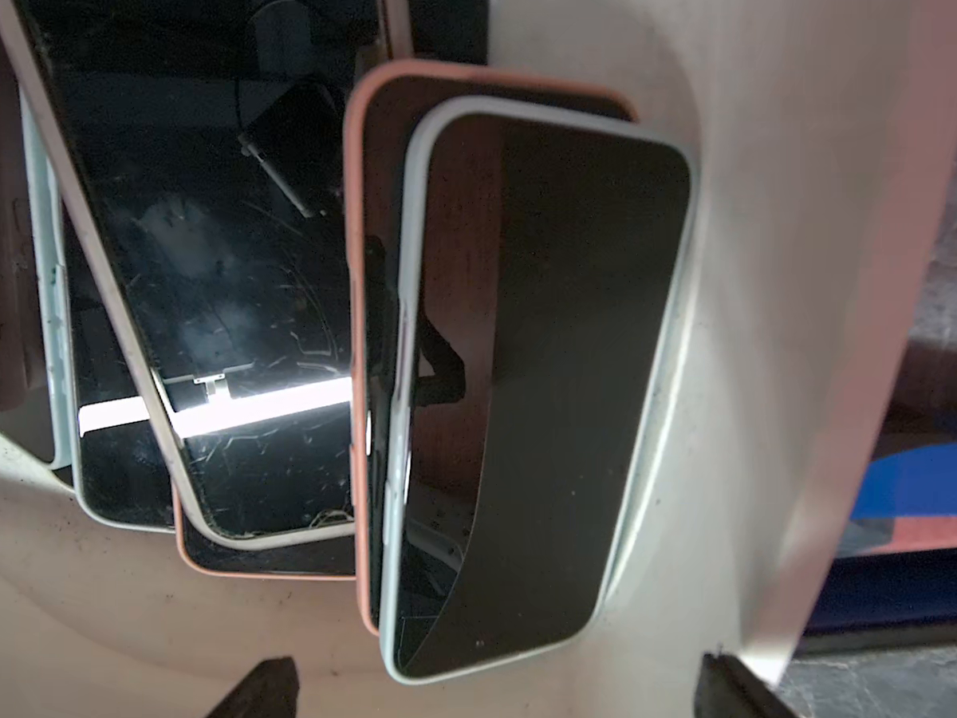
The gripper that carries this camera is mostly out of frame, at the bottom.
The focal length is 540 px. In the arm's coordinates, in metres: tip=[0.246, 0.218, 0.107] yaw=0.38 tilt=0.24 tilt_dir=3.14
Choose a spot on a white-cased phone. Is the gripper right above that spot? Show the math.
White-cased phone: pixel (546, 382)
Spot straight below the gripper: (547, 476)
Error right in the image ~ -0.001 m
Error up in the image ~ 0.027 m
Image right, in the arm's axes = (cos(yaw), sin(yaw)) = (cos(0.38), sin(0.38)) = (0.929, 0.371)
Image up, in the arm's axes = (-sin(yaw), cos(yaw)) = (-0.371, 0.929)
Move = error right * image right + error up * image up = -0.001 * (0.929, 0.371) + 0.027 * (-0.371, 0.929) = (-0.011, 0.025) m
Goal = tip + move = (0.246, 0.218) + (-0.011, 0.025) = (0.235, 0.243) m
Length of the move = sqrt((-0.011)**2 + 0.025**2) = 0.027 m
Lined up (within 0.02 m)? 0.027 >= 0.02, so no
